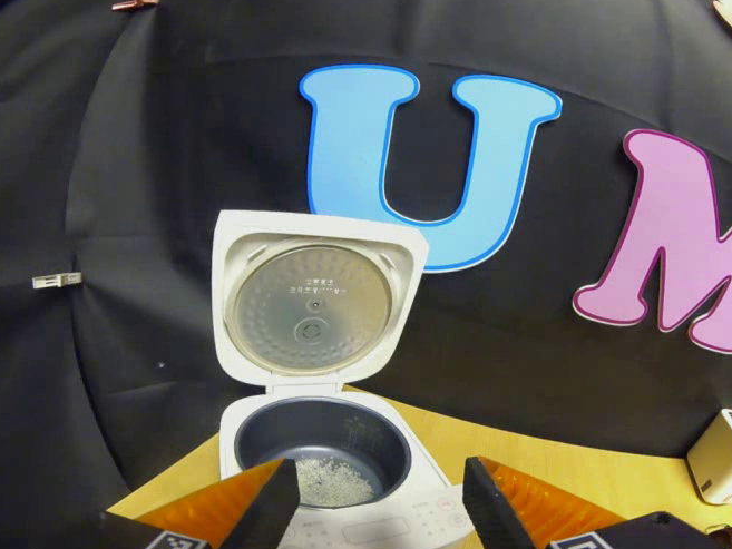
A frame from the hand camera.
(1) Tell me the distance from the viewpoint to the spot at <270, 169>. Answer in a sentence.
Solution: In this image, the depth of the spot at <270, 169> is roughly 50.9 cm.
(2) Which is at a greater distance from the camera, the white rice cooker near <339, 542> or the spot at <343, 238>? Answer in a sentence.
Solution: Of the white rice cooker near <339, 542> and the spot at <343, 238>, the one with the larger depth is the spot at <343, 238>.
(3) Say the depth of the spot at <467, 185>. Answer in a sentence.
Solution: The camera depth at the spot at <467, 185> is 42.0 cm.
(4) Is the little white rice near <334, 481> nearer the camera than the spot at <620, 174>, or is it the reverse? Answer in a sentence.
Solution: Looking at the little white rice near <334, 481> and the spot at <620, 174>, what sits nearer the lens is the spot at <620, 174>.
